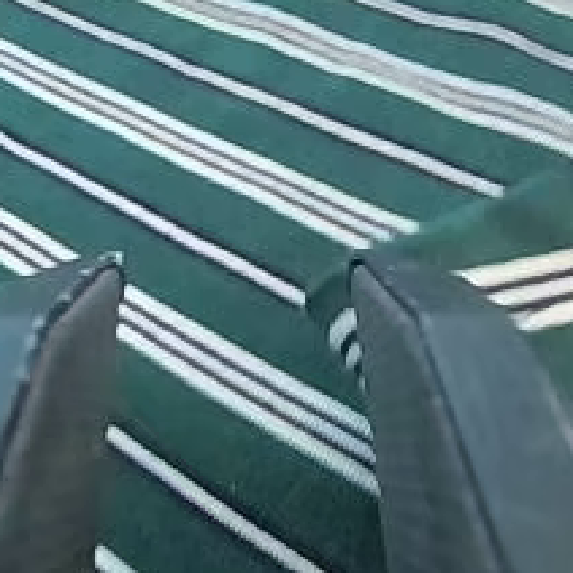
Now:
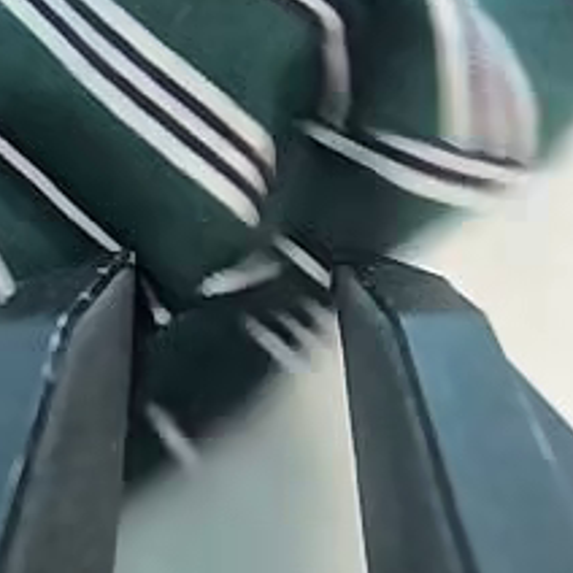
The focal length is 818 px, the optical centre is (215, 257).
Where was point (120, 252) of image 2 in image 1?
moved
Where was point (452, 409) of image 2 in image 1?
on the gripper
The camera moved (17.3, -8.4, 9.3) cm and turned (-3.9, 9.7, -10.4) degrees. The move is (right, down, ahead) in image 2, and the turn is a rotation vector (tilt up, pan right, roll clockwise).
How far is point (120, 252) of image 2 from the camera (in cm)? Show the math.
In image 1: it moved, so can't triangulate
Depth by eye ≈ 8.9 cm
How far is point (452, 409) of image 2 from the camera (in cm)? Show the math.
In image 1: it moves with the camera, so can't triangulate
Depth by eye ≈ 6.3 cm
